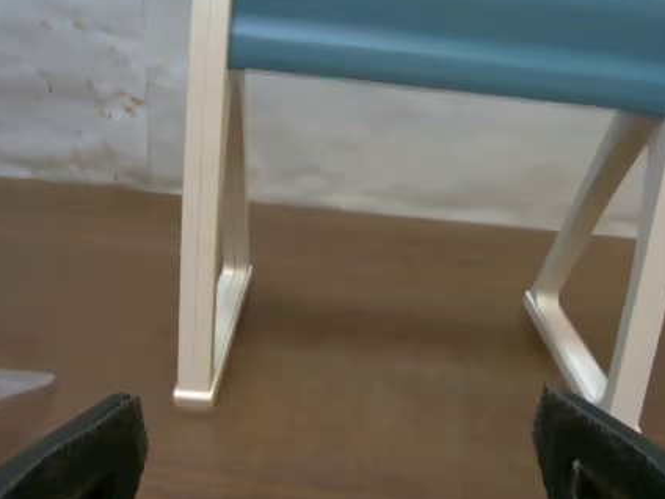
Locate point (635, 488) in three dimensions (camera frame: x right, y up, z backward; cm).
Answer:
(4.0, -3.2, -6.7)

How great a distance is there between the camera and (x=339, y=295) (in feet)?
1.56

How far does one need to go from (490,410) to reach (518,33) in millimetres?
250

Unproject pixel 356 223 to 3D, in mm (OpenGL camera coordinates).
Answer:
(29, 31, -614)

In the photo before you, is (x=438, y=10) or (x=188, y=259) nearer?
(x=438, y=10)

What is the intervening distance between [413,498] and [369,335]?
14.9 cm

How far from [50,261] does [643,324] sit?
1.597ft

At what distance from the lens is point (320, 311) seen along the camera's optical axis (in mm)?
451

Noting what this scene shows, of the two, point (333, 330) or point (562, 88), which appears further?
point (333, 330)

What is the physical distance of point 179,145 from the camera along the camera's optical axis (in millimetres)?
614

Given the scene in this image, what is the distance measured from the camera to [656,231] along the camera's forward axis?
0.31m

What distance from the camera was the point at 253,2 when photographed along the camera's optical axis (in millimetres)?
282

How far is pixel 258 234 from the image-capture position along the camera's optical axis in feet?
1.86

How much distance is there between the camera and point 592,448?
0.08 metres

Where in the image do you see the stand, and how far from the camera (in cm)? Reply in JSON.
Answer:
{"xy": [455, 33], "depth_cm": 28.9}

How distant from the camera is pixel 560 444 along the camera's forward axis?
3.42 inches

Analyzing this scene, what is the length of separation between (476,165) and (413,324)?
0.855ft

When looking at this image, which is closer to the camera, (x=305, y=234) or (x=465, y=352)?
(x=465, y=352)
